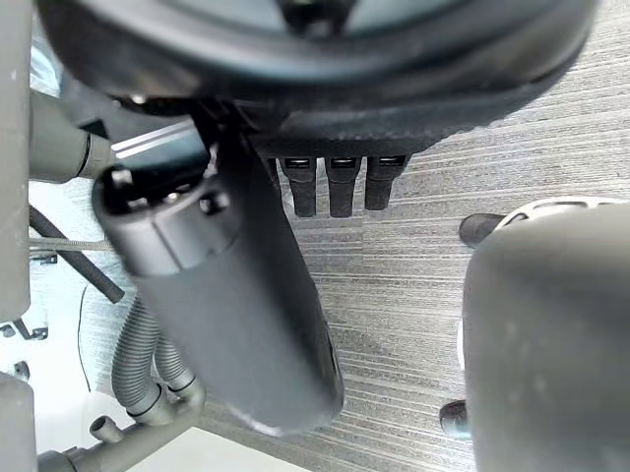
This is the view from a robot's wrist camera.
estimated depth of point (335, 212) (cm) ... 18.0
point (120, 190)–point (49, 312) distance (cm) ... 141.7
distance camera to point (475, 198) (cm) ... 57.0
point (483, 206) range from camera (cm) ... 56.5
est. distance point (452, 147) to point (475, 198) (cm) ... 10.9
